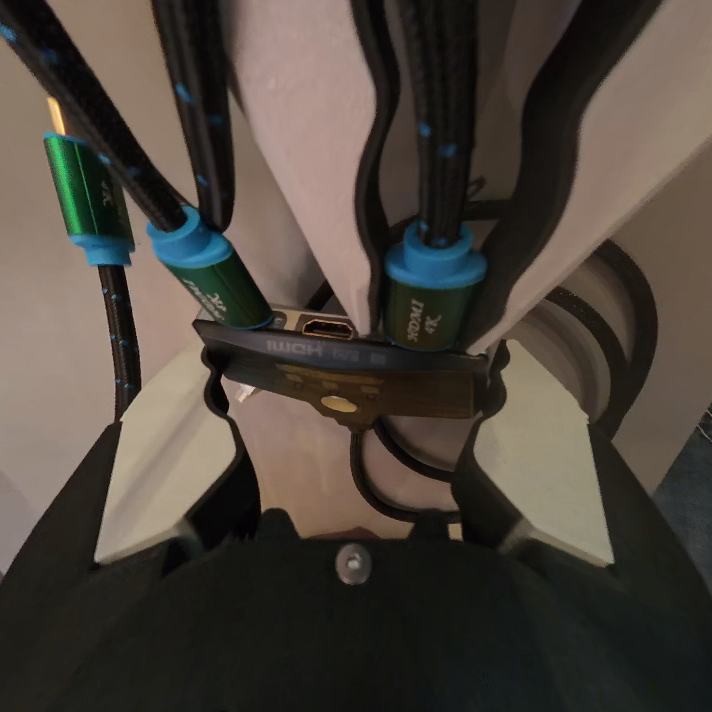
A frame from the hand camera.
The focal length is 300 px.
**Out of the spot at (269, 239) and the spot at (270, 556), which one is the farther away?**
The spot at (269, 239).

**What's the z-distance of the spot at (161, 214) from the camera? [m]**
0.058 m.

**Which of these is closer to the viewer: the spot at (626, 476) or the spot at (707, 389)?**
The spot at (626, 476).

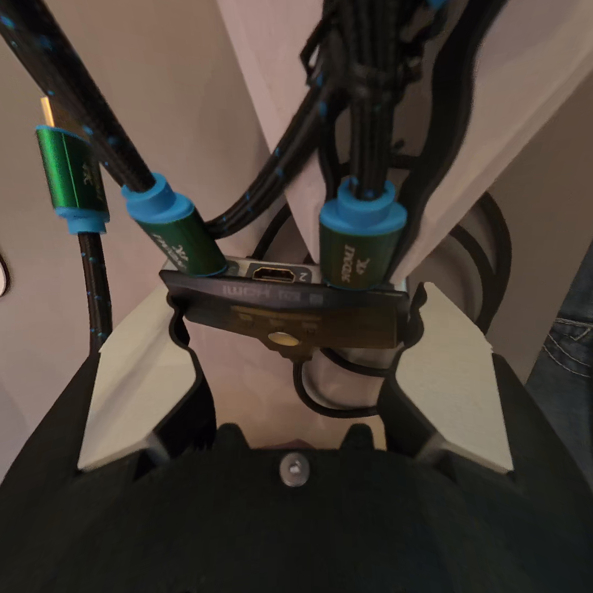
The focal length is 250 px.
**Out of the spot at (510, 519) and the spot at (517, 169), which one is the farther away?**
The spot at (517, 169).

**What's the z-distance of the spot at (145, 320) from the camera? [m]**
0.094 m.

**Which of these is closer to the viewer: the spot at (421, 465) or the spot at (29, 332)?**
The spot at (421, 465).

